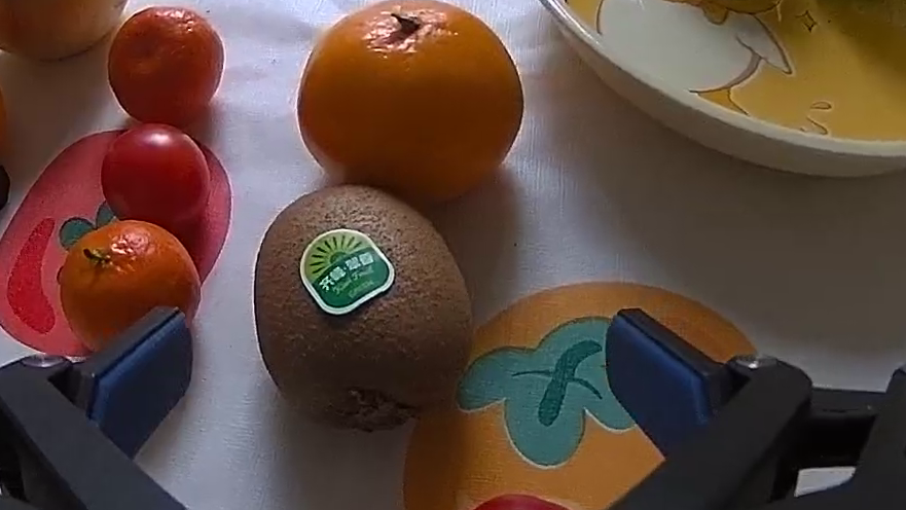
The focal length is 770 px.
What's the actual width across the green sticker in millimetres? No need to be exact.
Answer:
17 millimetres
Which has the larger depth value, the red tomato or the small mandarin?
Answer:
The red tomato
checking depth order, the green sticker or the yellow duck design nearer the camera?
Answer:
The green sticker
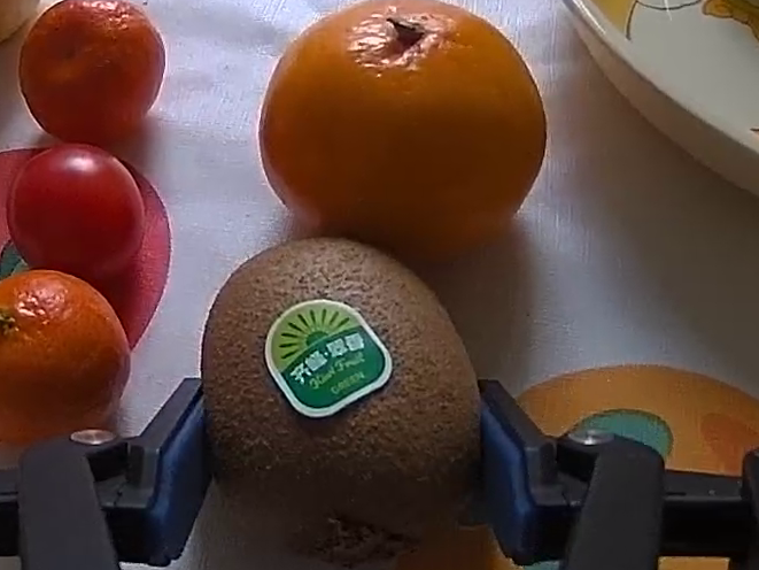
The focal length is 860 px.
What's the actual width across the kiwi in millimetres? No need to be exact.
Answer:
40 millimetres
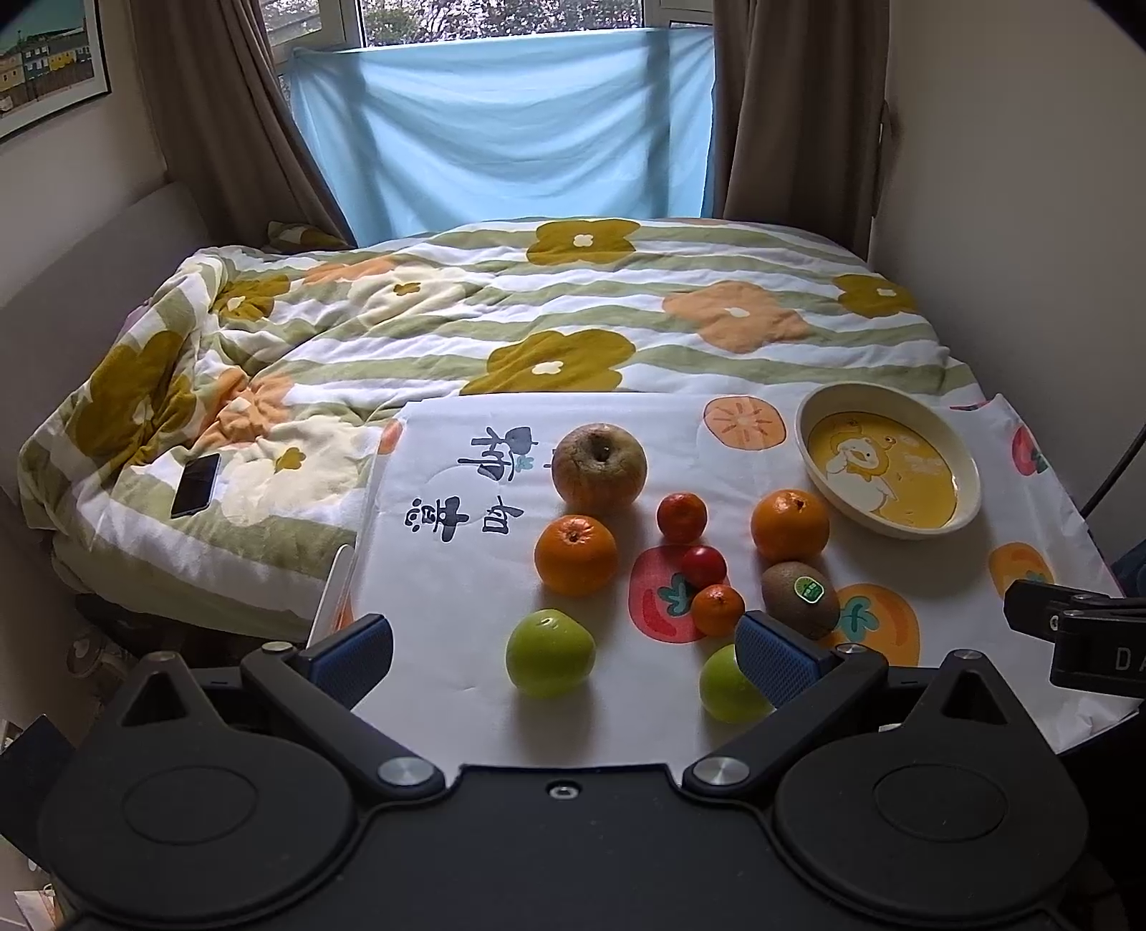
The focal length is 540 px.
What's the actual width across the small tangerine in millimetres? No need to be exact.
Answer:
39 millimetres
